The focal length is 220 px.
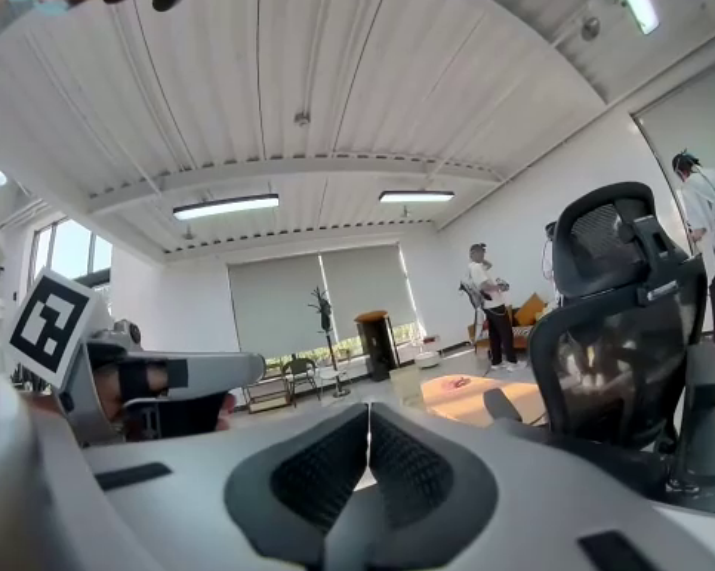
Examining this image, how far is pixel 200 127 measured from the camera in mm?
1514

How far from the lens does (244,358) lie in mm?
153

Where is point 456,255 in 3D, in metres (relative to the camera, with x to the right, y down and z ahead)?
(2.123, -0.671, 4.503)

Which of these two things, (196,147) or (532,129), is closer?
(196,147)

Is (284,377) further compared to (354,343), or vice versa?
(354,343)

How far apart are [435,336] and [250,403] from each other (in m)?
3.207

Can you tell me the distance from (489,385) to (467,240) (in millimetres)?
3597

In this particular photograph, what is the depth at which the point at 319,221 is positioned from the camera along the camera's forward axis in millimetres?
3827

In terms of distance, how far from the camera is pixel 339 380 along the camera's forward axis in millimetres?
3347

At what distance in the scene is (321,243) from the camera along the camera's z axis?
427.3 cm

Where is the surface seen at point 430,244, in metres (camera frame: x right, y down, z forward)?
(1.599, -0.917, 4.754)

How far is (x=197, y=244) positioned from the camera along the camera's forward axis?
11.501 feet

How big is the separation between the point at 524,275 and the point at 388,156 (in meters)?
2.809

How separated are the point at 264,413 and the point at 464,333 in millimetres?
4118

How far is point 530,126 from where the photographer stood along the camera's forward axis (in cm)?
198.5

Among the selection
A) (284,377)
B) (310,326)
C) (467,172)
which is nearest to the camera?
(467,172)

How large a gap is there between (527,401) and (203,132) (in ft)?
10.060

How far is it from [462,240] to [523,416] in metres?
4.061

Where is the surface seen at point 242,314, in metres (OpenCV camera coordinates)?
(-2.043, 0.492, 3.722)

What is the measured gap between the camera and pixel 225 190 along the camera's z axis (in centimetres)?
242.8

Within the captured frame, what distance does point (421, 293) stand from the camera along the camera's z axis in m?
4.465

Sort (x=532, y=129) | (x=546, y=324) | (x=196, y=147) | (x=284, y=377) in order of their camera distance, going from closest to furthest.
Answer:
(x=546, y=324) < (x=196, y=147) < (x=532, y=129) < (x=284, y=377)

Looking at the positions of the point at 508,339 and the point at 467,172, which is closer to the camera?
the point at 508,339
